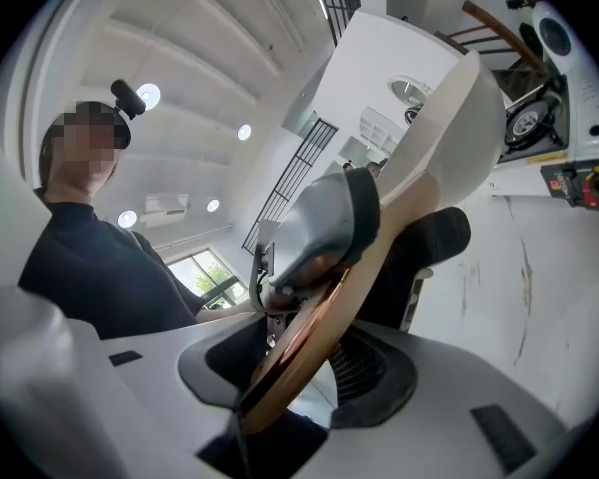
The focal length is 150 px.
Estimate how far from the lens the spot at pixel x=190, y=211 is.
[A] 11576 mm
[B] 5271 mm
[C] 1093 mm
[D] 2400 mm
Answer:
B
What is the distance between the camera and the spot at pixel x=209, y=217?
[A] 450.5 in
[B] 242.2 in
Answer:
B
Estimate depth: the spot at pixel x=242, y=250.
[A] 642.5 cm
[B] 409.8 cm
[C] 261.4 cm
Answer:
A
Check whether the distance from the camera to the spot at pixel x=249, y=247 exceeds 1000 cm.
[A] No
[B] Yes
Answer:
A
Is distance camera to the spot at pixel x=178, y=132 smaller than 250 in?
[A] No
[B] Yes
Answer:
B
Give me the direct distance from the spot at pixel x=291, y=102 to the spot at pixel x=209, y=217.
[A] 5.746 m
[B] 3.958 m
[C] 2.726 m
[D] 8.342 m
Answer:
A
